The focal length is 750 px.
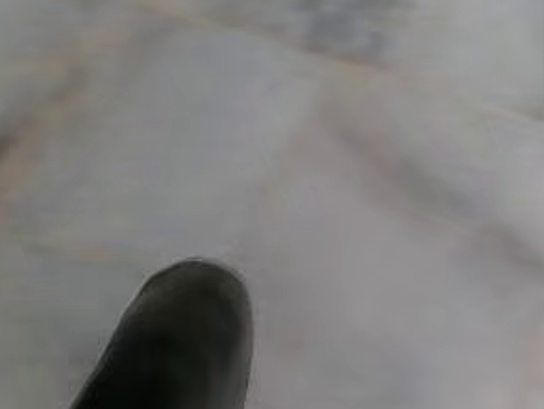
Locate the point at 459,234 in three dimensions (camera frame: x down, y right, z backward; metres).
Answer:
(0.024, 0.156, -0.609)

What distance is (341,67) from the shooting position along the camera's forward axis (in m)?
0.659

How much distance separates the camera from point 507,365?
0.579 metres

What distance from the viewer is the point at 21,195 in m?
0.685

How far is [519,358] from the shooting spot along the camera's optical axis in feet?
1.897

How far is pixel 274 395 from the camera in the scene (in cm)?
60.5

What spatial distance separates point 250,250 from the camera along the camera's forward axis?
637mm

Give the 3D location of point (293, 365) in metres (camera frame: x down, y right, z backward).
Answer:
(0.132, 0.018, -0.608)

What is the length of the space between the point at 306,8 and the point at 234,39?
2.69 inches

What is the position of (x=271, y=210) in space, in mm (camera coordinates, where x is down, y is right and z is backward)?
(6, 1, -642)

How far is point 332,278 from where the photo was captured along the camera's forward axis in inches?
24.38

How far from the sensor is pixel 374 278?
2.011 feet

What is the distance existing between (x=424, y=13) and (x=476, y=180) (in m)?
0.153

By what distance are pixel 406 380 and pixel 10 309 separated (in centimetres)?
33.8

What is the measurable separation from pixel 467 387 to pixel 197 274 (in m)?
0.527

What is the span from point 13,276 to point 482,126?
41.5 centimetres

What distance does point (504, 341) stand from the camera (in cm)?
58.3
